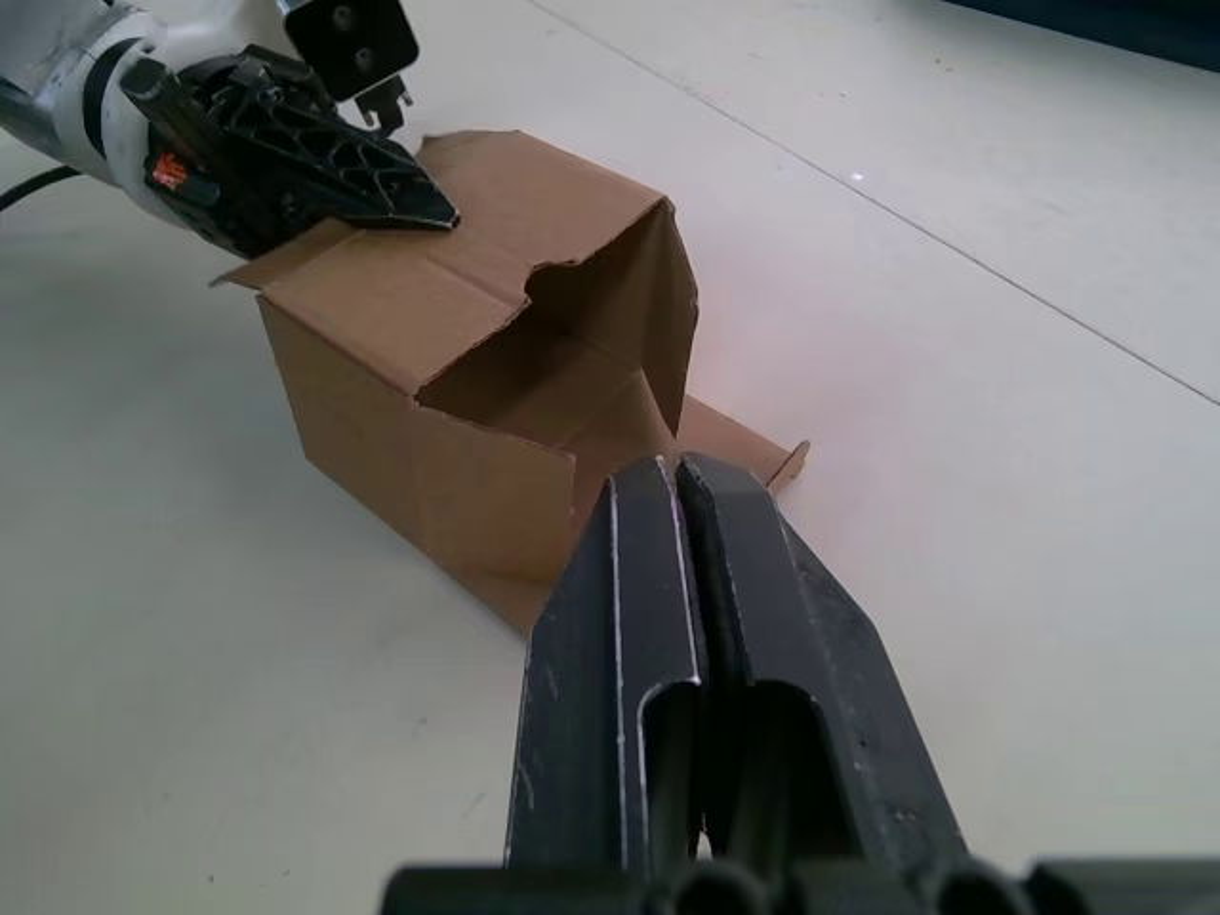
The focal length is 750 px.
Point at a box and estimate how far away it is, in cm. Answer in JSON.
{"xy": [548, 389], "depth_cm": 25.9}
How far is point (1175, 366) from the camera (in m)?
0.274
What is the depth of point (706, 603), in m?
0.067
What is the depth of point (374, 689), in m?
0.211
